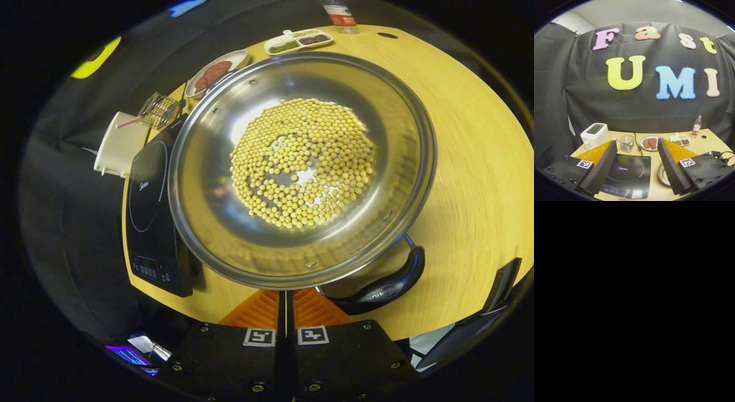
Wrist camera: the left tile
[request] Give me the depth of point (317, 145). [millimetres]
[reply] 176 millimetres
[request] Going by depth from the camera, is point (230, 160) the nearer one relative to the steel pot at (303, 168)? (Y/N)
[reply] N
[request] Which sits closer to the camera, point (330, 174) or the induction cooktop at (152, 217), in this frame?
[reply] point (330, 174)
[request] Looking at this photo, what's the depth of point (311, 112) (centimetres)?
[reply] 18.5 centimetres
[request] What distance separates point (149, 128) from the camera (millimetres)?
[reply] 474 millimetres
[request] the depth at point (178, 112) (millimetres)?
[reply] 387 millimetres
